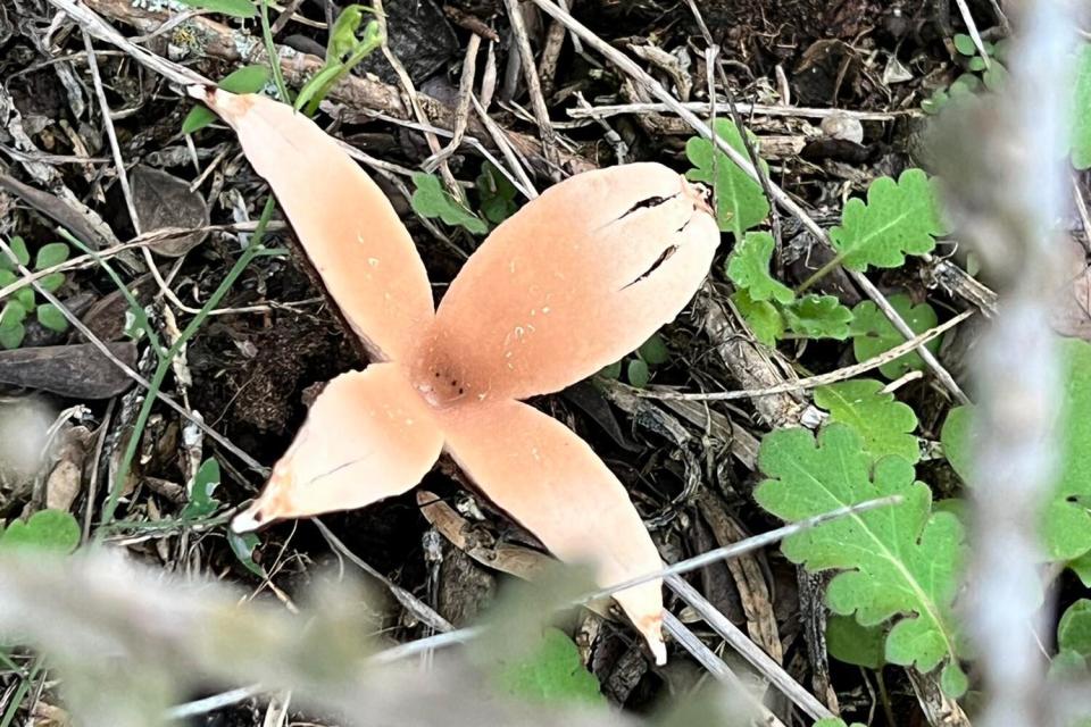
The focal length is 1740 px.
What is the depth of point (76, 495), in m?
0.230
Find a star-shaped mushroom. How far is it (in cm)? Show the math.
Pixel: (477, 343)
Edges: (196, 93), (659, 561)
Apparent span = sqrt((659 - 196)^2 + (561 - 93)^2) = 658 px
True span: about 7.9 cm
Distance from the camera = focal length * true span / apparent span = 1740 * 7.9 / 658 = 20.9 cm
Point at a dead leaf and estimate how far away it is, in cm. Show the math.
Pixel: (168, 209)
Edges: (136, 165), (194, 247)
Apparent span = sqrt((194 - 136)^2 + (247 - 165)^2) = 100 px
True span: about 1.4 cm
Distance from the camera = focal length * true span / apparent span = 1740 * 1.4 / 100 = 24.4 cm
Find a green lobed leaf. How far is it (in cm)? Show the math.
Pixel: (868, 542)
Edges: (784, 431), (955, 694)
Apparent span = sqrt((955 - 784)^2 + (694 - 431)^2) = 314 px
True span: about 4.1 cm
Distance from the camera = focal length * true span / apparent span = 1740 * 4.1 / 314 = 22.7 cm
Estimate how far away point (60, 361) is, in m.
0.233
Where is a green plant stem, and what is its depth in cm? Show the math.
Pixel: (168, 360)
Edges: (96, 542), (268, 201)
Apparent span = sqrt((268 - 96)^2 + (542 - 201)^2) = 382 px
True span: about 4.8 cm
Distance from the camera = focal length * true span / apparent span = 1740 * 4.8 / 382 = 21.9 cm
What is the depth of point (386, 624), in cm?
23.0
